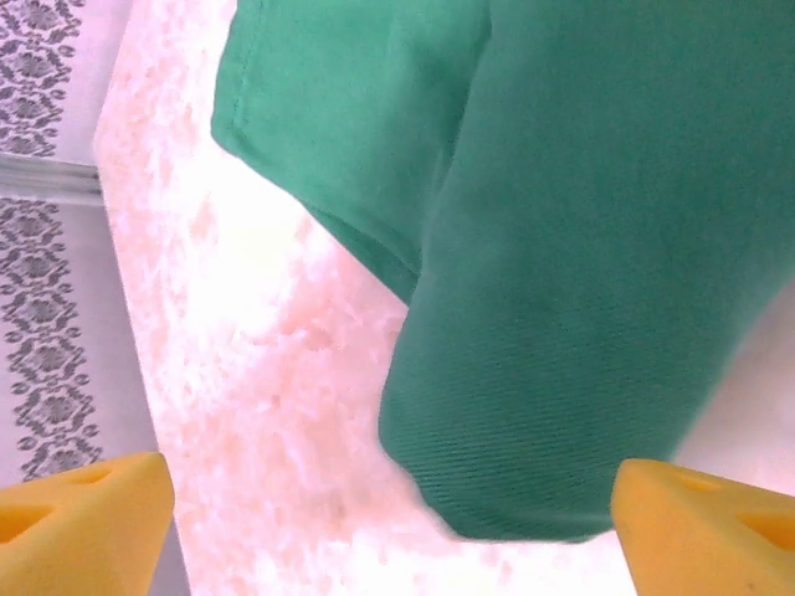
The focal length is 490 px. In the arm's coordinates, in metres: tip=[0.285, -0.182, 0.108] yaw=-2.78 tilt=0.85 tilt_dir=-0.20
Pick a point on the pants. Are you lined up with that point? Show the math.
Pants: pixel (559, 349)
Where the gripper would land if it went straight down: (504, 435)
Offset right in the image ~ 0.009 m
Offset up in the image ~ 0.022 m
Image right, in the arm's axes = (cos(yaw), sin(yaw)) = (cos(-2.78), sin(-2.78)) = (-0.935, -0.354)
Image up, in the arm's axes = (-sin(yaw), cos(yaw)) = (0.354, -0.935)
Move = offset right * image right + offset up * image up = 0.009 * (-0.935, -0.354) + 0.022 * (0.354, -0.935) = (-0.001, -0.024) m
Goal = tip + move = (0.285, -0.182) + (-0.001, -0.024) = (0.284, -0.206) m
Length of the move = sqrt((-0.001)**2 + (-0.024)**2) = 0.024 m
Lined up (within 0.02 m)? 0.024 >= 0.02, so no
